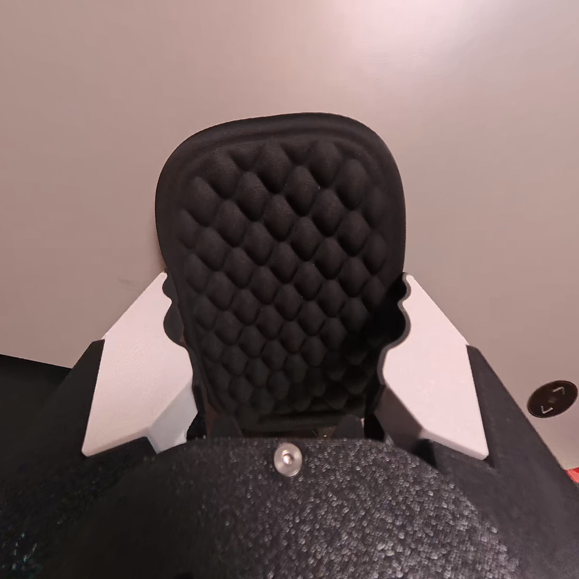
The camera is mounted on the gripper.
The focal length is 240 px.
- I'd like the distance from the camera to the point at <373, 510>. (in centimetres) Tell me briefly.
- The depth of the point at <373, 510> is 4 cm.
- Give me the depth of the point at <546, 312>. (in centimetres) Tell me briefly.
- The distance from the camera to the point at <546, 312> is 15 cm.
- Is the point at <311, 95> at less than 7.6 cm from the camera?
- no
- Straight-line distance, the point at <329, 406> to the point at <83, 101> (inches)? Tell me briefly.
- The point at <329, 406> and the point at <83, 101> are 8 in apart.
